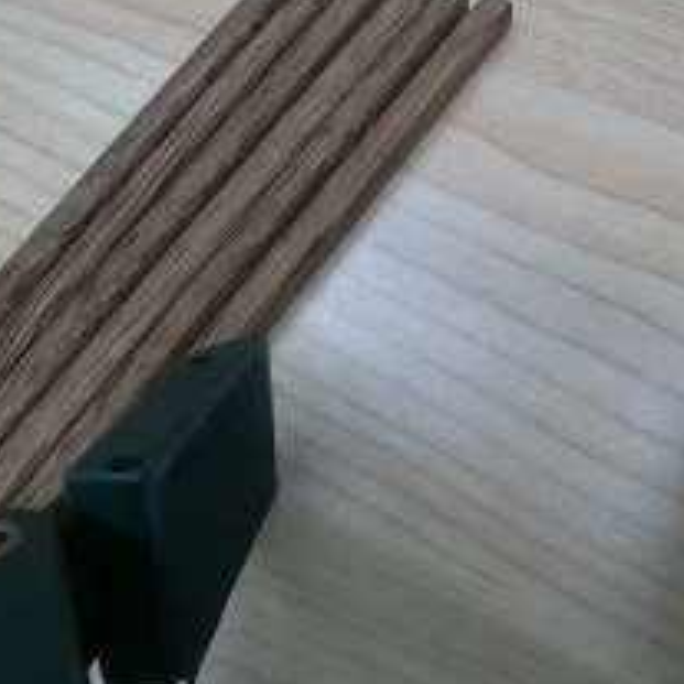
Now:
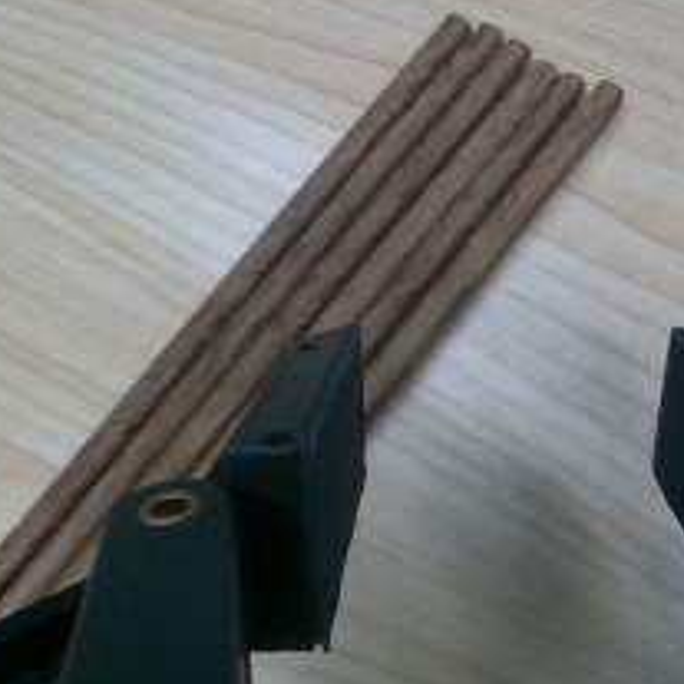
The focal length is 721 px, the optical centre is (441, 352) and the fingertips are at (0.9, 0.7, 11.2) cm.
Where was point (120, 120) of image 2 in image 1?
out of view
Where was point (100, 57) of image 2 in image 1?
out of view
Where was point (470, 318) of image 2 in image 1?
[329, 276]
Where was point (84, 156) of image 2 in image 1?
out of view
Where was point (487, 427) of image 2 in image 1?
[345, 405]
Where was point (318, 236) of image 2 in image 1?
[143, 185]
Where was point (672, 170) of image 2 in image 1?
[571, 93]
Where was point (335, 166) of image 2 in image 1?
[166, 102]
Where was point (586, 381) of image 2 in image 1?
[465, 344]
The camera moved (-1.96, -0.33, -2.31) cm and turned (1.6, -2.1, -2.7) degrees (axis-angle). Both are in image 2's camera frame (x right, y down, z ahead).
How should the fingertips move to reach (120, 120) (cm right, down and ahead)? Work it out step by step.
Match in image 1: out of view, so can't triangulate
Depth ≈ 16.8 cm
Right of the camera = (x - centre x) * depth / focal length = (120 - 441) * 16.8 / 721 = -7.5 cm
Down from the camera = (y - centre y) * depth / focal length = (120 - 352) * 16.8 / 721 = -5.4 cm
From the fingertips = (right, down, depth) - fingertips = (-7.5, -5.4, 16.8) - (0.9, 0.7, 11.2) = (-8.4, -6.1, 5.6) cm
Between the fingers? no
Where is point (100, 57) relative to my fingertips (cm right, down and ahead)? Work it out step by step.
Match in image 1: out of view, so can't triangulate
Depth ≈ 17.8 cm
Right of the camera = (x - centre x) * depth / focal length = (100 - 441) * 17.8 / 721 = -8.4 cm
Down from the camera = (y - centre y) * depth / focal length = (57 - 352) * 17.8 / 721 = -7.3 cm
From the fingertips = (right, down, depth) - fingertips = (-8.4, -7.3, 17.8) - (0.9, 0.7, 11.2) = (-9.3, -8.0, 6.6) cm
Between the fingers? no
